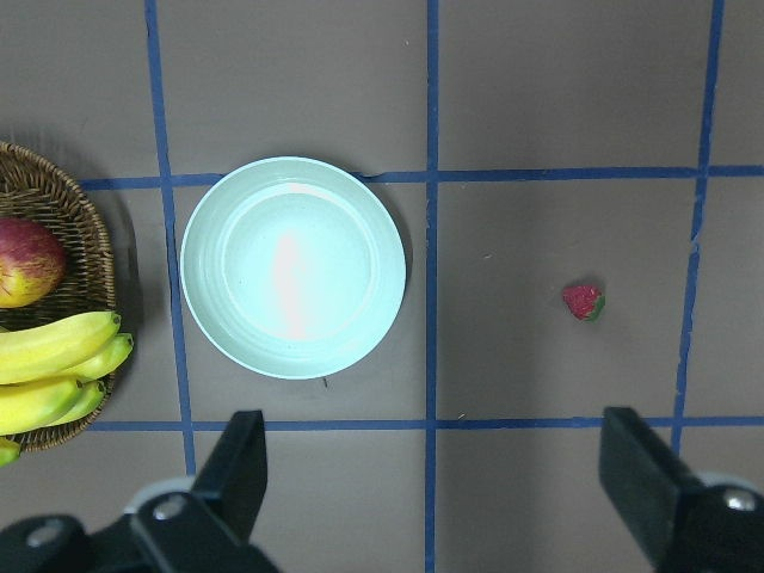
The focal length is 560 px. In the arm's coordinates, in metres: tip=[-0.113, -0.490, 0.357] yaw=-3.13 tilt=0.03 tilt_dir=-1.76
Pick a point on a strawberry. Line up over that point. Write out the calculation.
Strawberry: pixel (585, 299)
Spot straight below the gripper: (410, 259)
Offset right in the image ≈ 0.153 m
Offset up in the image ≈ -0.034 m
Image right, in the arm's axes = (cos(yaw), sin(yaw)) = (cos(-3.13), sin(-3.13)) = (-1.000, -0.012)
Image up, in the arm's axes = (-sin(yaw), cos(yaw)) = (0.012, -1.000)
Move = offset right × image right + offset up × image up = 0.153 × (-1.000, -0.012) + (-0.034) × (0.012, -1.000) = (-0.153, 0.032) m
New position = tip + move = (-0.113, -0.490) + (-0.153, 0.032) = (-0.266, -0.458) m
Distance to move = √((-0.153)² + 0.032²) = 0.156 m
Lined up already (within 0.02 m)? 0.156 ≥ 0.02, so no
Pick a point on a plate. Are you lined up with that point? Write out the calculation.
Plate: pixel (293, 263)
Spot straight below the gripper: (410, 259)
Offset right in the image ≈ -0.107 m
Offset up in the image ≈ -0.002 m
Image right, in the arm's axes = (cos(yaw), sin(yaw)) = (cos(-3.13), sin(-3.13)) = (-1.000, -0.012)
Image up, in the arm's axes = (-sin(yaw), cos(yaw)) = (0.012, -1.000)
Move = offset right × image right + offset up × image up = -0.107 × (-1.000, -0.012) + (-0.002) × (0.012, -1.000) = (0.107, 0.003) m
New position = tip + move = (-0.113, -0.490) + (0.107, 0.003) = (-0.006, -0.487) m
Distance to move = √(0.107² + 0.003²) = 0.107 m
Lined up (within 0.02 m)? 0.107 ≥ 0.02, so no
